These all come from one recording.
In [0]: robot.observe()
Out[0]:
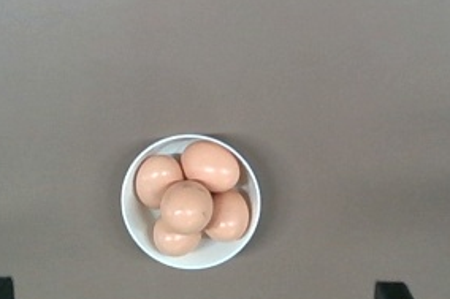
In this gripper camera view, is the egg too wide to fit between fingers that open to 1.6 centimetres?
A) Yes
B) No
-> A)
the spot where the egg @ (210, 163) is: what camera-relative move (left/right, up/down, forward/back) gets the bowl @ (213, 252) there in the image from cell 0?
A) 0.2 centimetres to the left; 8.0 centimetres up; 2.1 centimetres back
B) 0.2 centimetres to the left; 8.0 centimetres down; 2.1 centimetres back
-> A)
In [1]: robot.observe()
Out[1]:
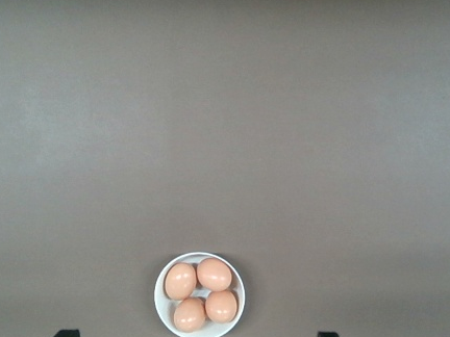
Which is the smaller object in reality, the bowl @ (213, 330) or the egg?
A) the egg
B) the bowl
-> A)
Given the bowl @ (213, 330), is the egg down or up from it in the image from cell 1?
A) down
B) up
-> B)
